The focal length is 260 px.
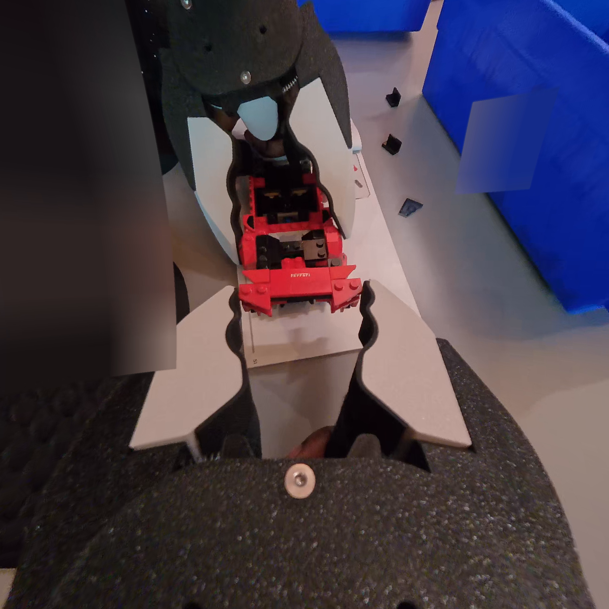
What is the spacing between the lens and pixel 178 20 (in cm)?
13.6

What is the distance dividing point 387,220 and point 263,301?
0.15m

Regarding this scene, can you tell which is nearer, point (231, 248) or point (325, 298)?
point (325, 298)

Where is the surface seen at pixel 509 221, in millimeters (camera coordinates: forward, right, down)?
(210, 169, -68)

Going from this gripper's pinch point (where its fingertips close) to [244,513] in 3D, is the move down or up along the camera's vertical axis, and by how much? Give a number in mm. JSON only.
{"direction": "down", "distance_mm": 47}

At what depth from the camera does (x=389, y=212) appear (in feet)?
0.73

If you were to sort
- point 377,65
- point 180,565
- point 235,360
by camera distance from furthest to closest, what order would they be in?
point 377,65, point 235,360, point 180,565

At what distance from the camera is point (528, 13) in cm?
15.5

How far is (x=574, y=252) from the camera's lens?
16.5 cm

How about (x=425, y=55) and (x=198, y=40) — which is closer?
(x=198, y=40)

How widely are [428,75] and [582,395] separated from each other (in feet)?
1.03

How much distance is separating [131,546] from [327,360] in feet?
0.47

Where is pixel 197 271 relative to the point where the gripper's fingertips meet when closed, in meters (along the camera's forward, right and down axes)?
(0.060, -0.084, -0.017)

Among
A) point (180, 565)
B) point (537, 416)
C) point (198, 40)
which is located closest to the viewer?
point (180, 565)

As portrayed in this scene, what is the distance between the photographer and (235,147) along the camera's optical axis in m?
0.16

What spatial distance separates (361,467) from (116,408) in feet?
0.21

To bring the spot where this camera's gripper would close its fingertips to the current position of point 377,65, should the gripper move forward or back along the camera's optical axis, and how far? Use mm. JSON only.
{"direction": "forward", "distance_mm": 155}

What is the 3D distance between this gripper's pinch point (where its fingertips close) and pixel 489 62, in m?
0.22

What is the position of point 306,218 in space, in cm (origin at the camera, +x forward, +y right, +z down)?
(20.1, 0.1, -6.8)

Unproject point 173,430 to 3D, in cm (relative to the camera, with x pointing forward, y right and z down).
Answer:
(6.2, -3.2, 3.1)

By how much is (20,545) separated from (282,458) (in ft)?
0.44

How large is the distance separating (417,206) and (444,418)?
0.672 ft

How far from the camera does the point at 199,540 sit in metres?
0.04

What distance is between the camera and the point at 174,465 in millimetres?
56

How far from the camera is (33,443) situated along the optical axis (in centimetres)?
14.2

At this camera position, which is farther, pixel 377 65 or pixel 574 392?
pixel 377 65

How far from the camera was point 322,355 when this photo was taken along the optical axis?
17.8 centimetres
